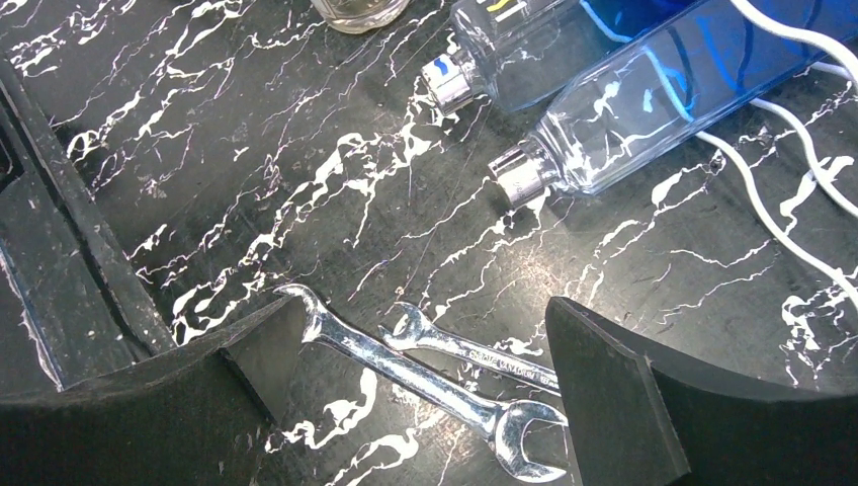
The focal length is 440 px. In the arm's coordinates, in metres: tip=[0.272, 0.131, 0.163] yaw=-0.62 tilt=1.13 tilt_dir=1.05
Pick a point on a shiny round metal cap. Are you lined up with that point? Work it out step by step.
Shiny round metal cap: pixel (442, 75)
Where the gripper would land, going straight down: (472, 330)
Gap right in the picture ≈ -0.005 m
Gap up in the picture ≈ 0.149 m
Picture right, in the arm's axes = (cos(yaw), sin(yaw)) = (cos(-0.62), sin(-0.62)) = (0.814, -0.581)
Picture up, in the arm's axes = (-sin(yaw), cos(yaw)) = (0.581, 0.814)
Move = gap right × picture right + gap up × picture up = -0.005 × (0.814, -0.581) + 0.149 × (0.581, 0.814) = (0.082, 0.124) m
New position = tip + move = (0.272, 0.131) + (0.082, 0.124) = (0.354, 0.255) m
Distance to move = √(0.082² + 0.124²) = 0.149 m
Lined up (within 0.02 m)? 0.149 ≥ 0.02, so no
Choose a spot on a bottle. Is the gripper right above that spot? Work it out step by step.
Bottle: pixel (671, 83)
Where the gripper would land, going straight down: (472, 330)
Gap right in the picture ≈ 0.116 m
Gap up in the picture ≈ 0.117 m
Picture right, in the arm's axes = (cos(yaw), sin(yaw)) = (cos(-0.62), sin(-0.62)) = (0.814, -0.581)
Picture up, in the arm's axes = (-sin(yaw), cos(yaw)) = (0.581, 0.814)
Move = gap right × picture right + gap up × picture up = 0.116 × (0.814, -0.581) + 0.117 × (0.581, 0.814) = (0.162, 0.028) m
New position = tip + move = (0.272, 0.131) + (0.162, 0.028) = (0.434, 0.159) m
Distance to move = √(0.162² + 0.028²) = 0.164 m
Lined up (within 0.02 m)? 0.164 ≥ 0.02, so no
